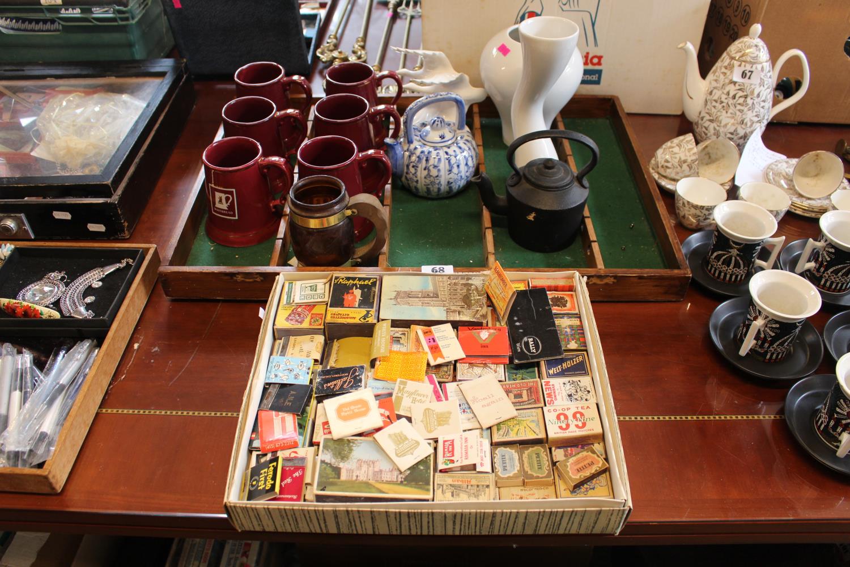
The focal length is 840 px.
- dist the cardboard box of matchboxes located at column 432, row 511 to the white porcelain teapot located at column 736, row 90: 73.9 cm
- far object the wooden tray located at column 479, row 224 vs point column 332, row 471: the wooden tray located at column 479, row 224
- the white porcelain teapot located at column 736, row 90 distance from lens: 116.5 cm
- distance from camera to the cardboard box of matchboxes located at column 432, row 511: 80.4 cm
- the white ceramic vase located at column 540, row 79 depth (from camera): 112.9 cm
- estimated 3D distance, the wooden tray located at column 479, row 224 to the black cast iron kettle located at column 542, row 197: 13.1 cm
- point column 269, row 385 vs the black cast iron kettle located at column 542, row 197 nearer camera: point column 269, row 385
